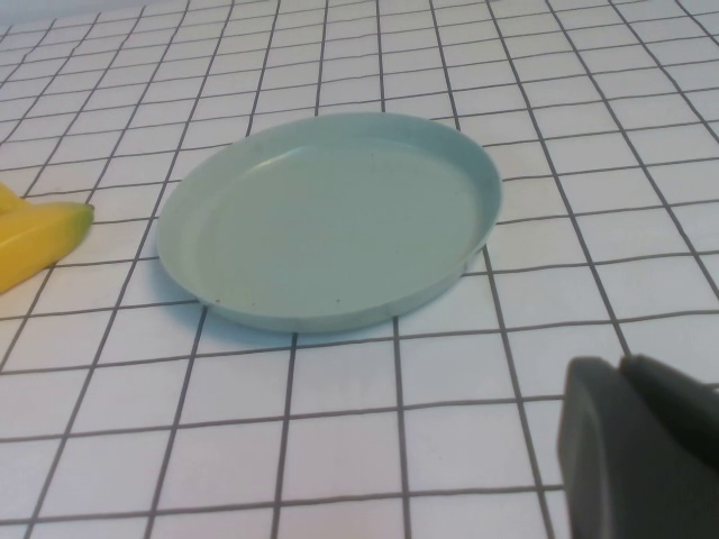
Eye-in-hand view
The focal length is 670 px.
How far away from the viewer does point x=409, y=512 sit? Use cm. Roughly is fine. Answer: 25 centimeters.
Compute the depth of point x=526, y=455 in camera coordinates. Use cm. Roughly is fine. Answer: 26 centimeters.
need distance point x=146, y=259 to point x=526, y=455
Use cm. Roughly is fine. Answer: 23 centimeters.
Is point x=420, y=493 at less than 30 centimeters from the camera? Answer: Yes.
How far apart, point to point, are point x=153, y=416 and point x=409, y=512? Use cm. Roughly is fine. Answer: 12 centimeters.
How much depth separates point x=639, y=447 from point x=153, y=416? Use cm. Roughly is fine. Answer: 21 centimeters.
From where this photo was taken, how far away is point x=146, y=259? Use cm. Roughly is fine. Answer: 38 centimeters.
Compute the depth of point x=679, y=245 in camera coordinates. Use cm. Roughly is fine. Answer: 34 centimeters.
